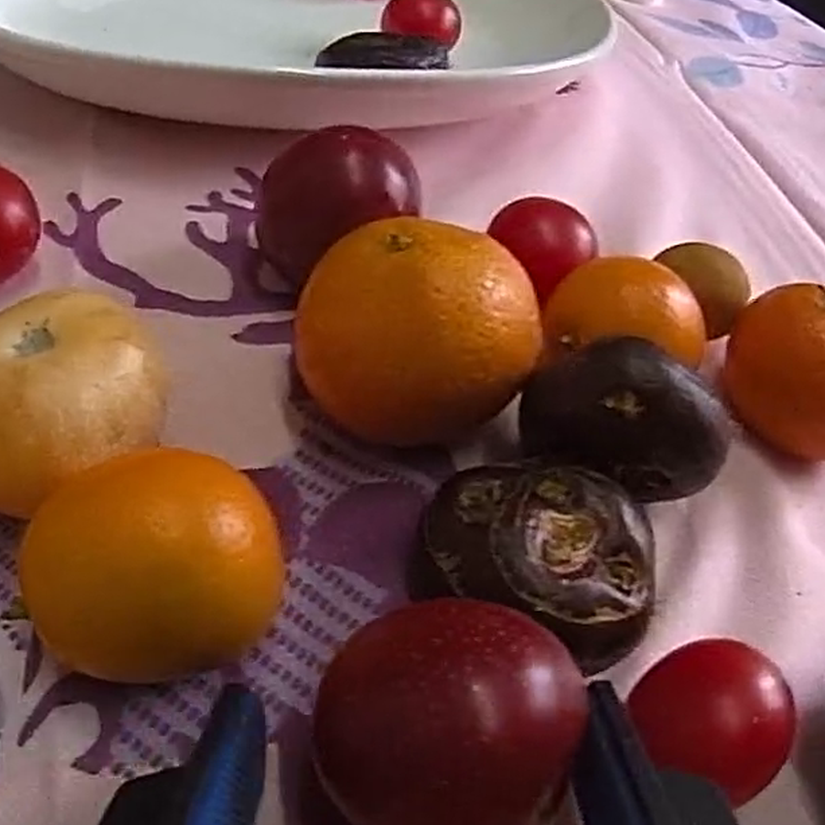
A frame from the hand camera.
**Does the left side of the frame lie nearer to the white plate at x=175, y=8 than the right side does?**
Yes

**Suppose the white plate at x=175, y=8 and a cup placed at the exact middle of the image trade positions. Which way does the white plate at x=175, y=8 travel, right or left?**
Right

